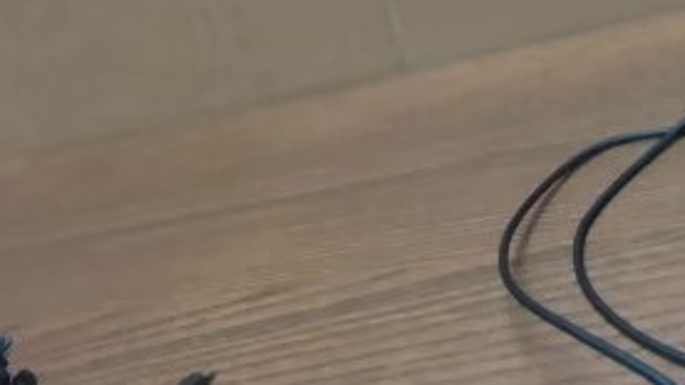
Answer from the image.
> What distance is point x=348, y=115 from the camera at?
Point x=348, y=115 is at a depth of 62.2 cm.
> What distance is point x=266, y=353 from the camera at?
Point x=266, y=353 is at a depth of 41.9 cm.
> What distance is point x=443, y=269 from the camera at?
Point x=443, y=269 is at a depth of 42.5 cm.
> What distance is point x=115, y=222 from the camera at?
Point x=115, y=222 is at a depth of 60.6 cm.
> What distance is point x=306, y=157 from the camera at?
Point x=306, y=157 is at a depth of 58.5 cm.
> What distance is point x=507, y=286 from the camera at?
Point x=507, y=286 is at a depth of 38.9 cm.
